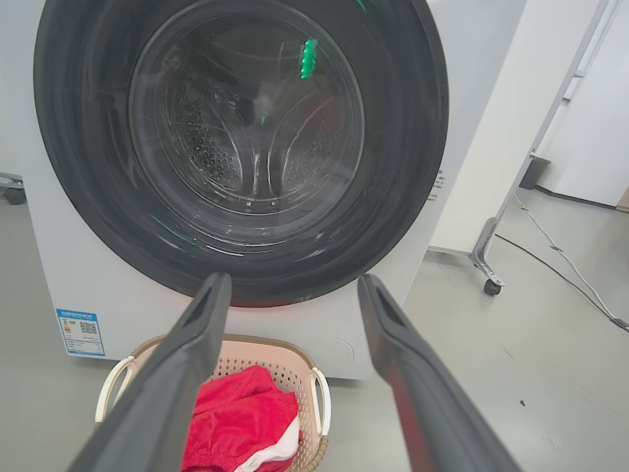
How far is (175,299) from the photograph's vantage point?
0.484m

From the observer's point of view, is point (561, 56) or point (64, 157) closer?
point (64, 157)

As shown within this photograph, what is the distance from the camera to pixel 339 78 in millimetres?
371

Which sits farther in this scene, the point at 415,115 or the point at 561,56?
the point at 561,56

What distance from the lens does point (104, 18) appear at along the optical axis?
304mm

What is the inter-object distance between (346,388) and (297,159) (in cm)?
49.0

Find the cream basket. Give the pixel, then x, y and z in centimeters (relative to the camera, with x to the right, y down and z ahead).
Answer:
[274, 357], at (-6.1, 18.6, 48.0)

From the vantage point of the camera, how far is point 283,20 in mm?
345

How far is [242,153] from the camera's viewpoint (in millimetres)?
432

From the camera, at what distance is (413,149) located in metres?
0.377

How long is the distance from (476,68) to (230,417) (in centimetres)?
53.1

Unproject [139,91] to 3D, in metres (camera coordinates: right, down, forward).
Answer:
(-0.200, -0.166, 0.362)

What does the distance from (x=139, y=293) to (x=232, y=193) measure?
21.4 cm

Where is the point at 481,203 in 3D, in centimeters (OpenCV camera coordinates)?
(55.5, -10.7, 109.1)

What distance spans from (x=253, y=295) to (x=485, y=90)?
39.3 centimetres

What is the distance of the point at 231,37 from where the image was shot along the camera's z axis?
0.363 m

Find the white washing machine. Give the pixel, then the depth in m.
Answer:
(470, 98), 0.400 m

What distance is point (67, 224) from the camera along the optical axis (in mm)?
408

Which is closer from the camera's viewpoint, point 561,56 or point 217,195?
point 217,195
